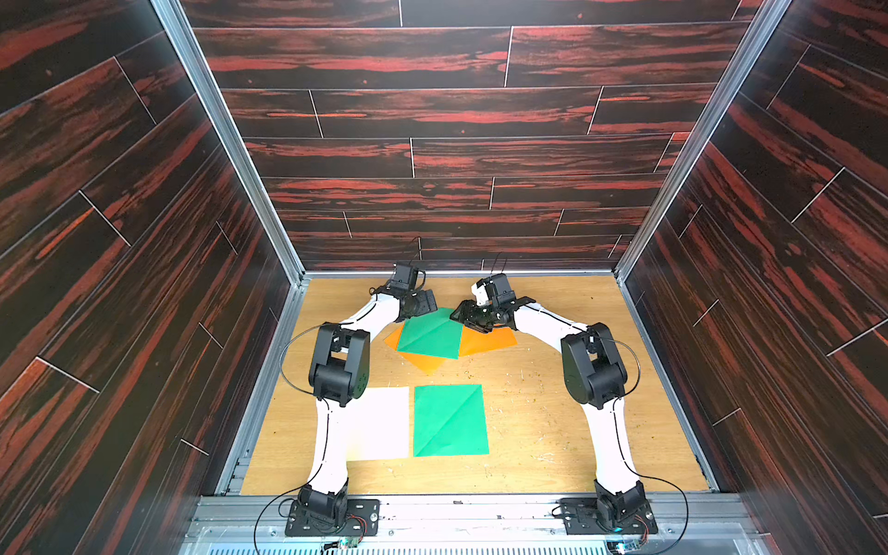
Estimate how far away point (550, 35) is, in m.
0.71
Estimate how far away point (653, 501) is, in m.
0.78
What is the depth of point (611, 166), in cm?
93.9
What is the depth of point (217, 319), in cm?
83.5
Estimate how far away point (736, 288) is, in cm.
76.7
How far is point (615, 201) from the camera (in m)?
1.03
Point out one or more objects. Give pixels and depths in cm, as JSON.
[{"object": "aluminium front frame rail", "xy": [255, 524], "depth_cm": 68.6}, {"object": "aluminium left base rail", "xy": [231, 482], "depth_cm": 82.2}]
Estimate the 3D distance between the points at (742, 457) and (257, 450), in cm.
114.8
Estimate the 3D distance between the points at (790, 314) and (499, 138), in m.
0.72
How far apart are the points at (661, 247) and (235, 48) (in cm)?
122.1
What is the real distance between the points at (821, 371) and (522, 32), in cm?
85.2
